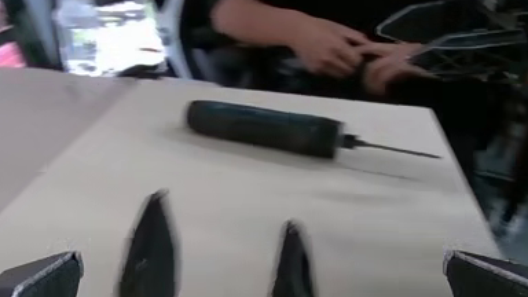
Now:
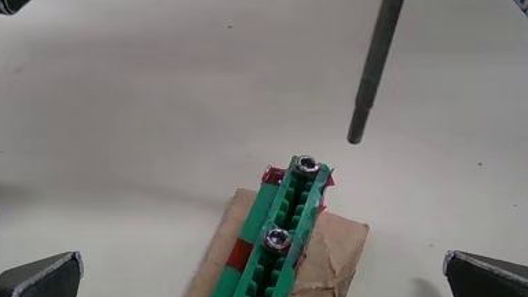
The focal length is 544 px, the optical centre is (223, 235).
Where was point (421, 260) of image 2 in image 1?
out of view
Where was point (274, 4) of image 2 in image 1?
out of view
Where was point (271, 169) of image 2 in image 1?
out of view
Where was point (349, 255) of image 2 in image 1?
out of view
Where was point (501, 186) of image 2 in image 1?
out of view
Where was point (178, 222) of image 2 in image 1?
out of view
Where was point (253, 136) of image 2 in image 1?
out of view
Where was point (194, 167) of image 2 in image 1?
out of view
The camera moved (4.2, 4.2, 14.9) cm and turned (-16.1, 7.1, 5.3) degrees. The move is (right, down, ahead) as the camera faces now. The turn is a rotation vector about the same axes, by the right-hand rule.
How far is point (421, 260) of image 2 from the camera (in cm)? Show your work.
Match in image 1: out of view, so can't triangulate
Estimated depth ~ 11.3 cm
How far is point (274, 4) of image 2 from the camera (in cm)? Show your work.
Match in image 1: out of view, so can't triangulate
Estimated depth ~ 19.0 cm
